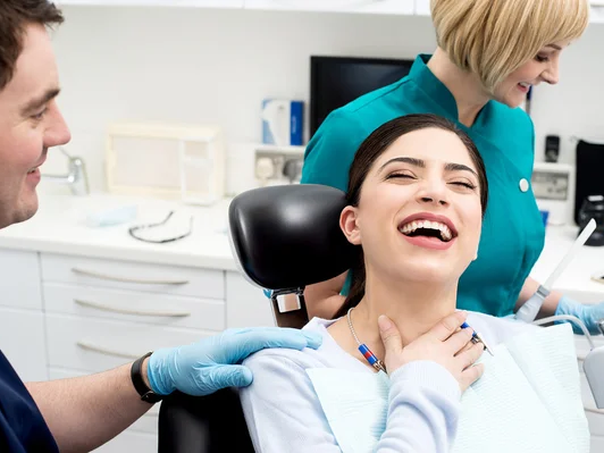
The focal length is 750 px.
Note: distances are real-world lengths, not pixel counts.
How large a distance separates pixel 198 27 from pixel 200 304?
1.07m

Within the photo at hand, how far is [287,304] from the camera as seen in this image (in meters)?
1.37

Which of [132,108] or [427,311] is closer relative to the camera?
[427,311]

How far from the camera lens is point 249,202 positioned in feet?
4.03

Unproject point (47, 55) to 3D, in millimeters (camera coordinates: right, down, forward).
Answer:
(-327, -220, 964)

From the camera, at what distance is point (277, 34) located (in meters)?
2.73

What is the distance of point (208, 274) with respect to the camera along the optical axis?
92.0 inches

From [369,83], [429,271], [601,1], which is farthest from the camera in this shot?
[369,83]

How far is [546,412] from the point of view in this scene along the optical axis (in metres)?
1.20

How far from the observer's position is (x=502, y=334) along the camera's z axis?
131 cm

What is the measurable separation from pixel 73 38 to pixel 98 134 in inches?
14.9

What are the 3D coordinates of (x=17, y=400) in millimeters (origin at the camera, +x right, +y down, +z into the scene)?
(-413, 252, 1091)

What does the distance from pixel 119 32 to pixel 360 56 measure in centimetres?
93

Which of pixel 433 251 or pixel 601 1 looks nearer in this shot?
pixel 433 251

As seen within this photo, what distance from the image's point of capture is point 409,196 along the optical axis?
3.99ft

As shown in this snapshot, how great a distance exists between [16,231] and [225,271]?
2.36 feet

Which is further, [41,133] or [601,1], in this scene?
[601,1]

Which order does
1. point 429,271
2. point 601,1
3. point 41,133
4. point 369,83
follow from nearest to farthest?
point 41,133 → point 429,271 → point 601,1 → point 369,83

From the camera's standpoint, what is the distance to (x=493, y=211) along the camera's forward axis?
1473mm

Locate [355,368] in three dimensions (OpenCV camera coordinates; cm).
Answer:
(9, 23, 119)

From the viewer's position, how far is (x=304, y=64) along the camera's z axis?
274cm

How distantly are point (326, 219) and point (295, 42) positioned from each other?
1603 millimetres

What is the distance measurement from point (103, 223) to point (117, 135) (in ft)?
1.48
